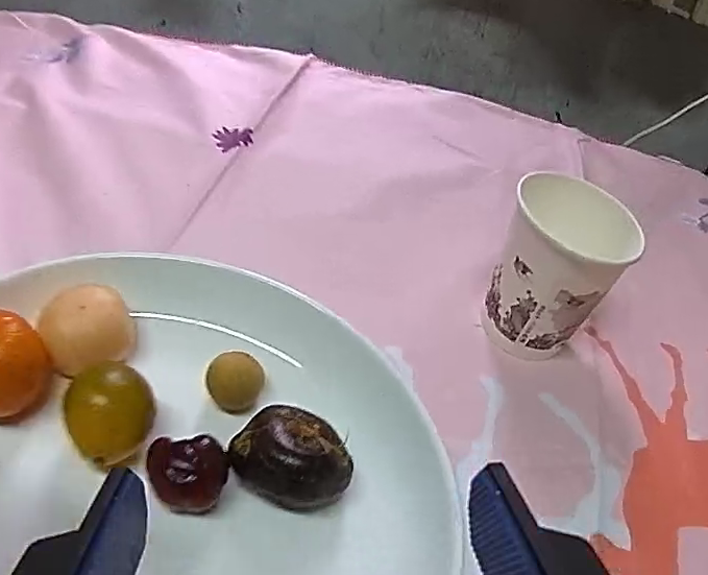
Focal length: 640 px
In this image, the depth of point (x=574, y=326) is roughly 33 cm.
Of point (x=581, y=511) and point (x=522, y=357), the one nearer the lens is point (x=581, y=511).
Point (x=278, y=22) sits 100 cm from the camera.
In camera coordinates, point (x=499, y=128) has a depth of 52 cm.
Between point (x=447, y=405) and point (x=144, y=439), the one closer to the camera is point (x=144, y=439).
Point (x=522, y=357) lies at a distance from point (x=574, y=326) of about 3 cm.
distance from point (x=144, y=439) to point (x=278, y=22) is roughly 91 cm
